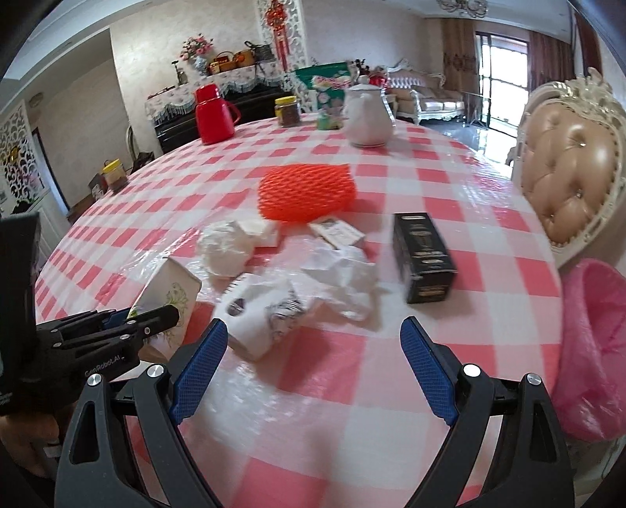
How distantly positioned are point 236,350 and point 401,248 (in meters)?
0.163

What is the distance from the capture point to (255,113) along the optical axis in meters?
2.301

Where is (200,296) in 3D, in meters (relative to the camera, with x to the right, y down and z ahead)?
(-0.123, 0.042, 0.235)

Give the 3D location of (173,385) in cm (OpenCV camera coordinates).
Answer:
(-4.8, 4.4, 6.3)

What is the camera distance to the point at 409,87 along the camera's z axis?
3.476m

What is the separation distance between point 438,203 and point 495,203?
0.111 metres

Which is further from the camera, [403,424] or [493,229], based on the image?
[493,229]

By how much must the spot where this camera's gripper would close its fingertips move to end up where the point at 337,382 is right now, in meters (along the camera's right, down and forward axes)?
(0.015, 0.054, 0.028)

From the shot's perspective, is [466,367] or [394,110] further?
[394,110]

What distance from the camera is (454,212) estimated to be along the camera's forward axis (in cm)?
28.8

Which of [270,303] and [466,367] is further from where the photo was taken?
[270,303]

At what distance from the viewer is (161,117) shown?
1771 millimetres

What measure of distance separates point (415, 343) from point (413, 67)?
18.433ft

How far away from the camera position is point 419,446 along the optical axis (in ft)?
0.363

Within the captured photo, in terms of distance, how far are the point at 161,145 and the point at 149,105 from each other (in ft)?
1.574

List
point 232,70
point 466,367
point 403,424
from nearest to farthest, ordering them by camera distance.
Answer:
point 466,367 < point 403,424 < point 232,70

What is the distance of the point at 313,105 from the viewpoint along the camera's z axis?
85.71 inches

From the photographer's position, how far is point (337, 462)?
113 mm

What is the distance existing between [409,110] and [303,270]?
404.0 centimetres

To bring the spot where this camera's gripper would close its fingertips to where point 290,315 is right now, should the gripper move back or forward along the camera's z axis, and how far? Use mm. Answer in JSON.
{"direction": "forward", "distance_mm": 36}

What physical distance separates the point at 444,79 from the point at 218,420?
20.458 feet

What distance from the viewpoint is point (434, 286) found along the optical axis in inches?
7.00

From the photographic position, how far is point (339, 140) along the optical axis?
1.840ft

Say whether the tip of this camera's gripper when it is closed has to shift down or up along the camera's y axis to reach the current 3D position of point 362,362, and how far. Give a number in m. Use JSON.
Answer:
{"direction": "down", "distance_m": 0.042}

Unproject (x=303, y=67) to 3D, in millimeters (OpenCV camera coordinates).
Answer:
(-131, -1984, 1920)

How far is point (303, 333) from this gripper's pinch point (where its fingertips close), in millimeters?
69

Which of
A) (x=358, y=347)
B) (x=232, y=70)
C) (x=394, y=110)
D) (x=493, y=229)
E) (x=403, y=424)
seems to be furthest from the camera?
(x=394, y=110)
